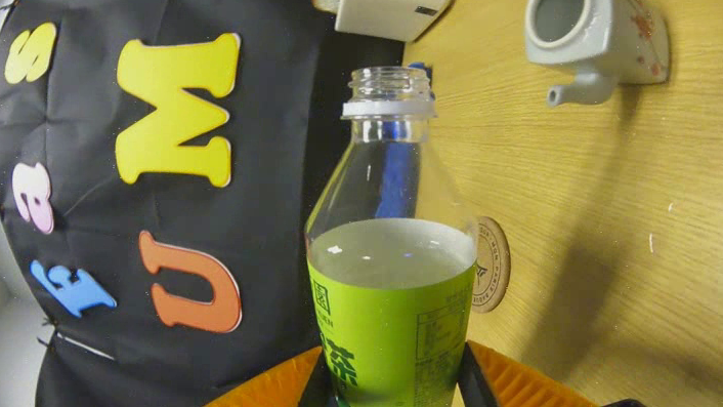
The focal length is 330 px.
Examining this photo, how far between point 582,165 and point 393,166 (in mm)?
167

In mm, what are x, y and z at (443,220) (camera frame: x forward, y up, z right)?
(96, -6, 25)

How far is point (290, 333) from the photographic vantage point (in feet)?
2.478

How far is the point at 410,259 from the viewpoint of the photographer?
90 mm

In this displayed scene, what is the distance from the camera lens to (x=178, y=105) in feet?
1.914

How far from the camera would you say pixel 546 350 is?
0.635 feet

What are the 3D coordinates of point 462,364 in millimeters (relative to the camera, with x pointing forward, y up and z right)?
(120, -78, 42)

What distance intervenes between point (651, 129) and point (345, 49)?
583 millimetres

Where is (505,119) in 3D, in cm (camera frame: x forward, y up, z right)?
(28.4, 9.3, 13.6)

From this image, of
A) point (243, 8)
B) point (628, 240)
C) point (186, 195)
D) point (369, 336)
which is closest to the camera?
point (369, 336)

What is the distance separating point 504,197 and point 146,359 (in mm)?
1094

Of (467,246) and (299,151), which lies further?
(299,151)

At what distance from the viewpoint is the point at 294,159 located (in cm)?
64.0

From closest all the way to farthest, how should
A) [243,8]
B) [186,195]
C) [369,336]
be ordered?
[369,336]
[243,8]
[186,195]

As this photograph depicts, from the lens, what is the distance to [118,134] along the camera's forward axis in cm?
59.0

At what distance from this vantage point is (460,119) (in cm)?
37.8

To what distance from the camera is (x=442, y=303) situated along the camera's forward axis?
0.093 m

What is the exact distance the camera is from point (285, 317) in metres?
0.741

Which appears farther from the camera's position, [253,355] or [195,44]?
[253,355]

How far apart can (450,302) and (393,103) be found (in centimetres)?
7.2

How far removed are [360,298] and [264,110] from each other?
0.599 metres

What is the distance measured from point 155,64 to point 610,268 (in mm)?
818

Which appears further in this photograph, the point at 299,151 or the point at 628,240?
the point at 299,151
